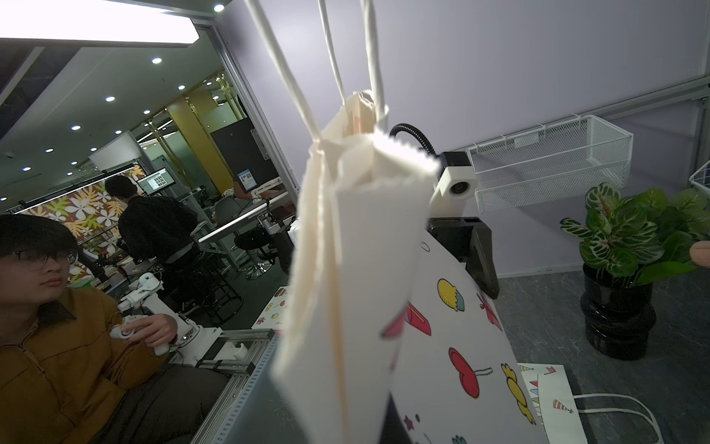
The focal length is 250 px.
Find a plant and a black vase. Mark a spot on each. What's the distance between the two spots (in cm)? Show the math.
Plant: pixel (639, 233), depth ≈ 38.7 cm
Black vase: pixel (619, 315), depth ≈ 46.0 cm
Offset across the image ≈ 15.3 cm
Depth offset = 46.0 - 38.7 = 7.3 cm
Distance = sqrt(offset across the image^2 + depth offset^2) = sqrt(15.3^2 + 7.3^2) = 17.0 cm
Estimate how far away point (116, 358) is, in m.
0.794
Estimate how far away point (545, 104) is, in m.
0.577
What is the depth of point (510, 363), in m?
0.154
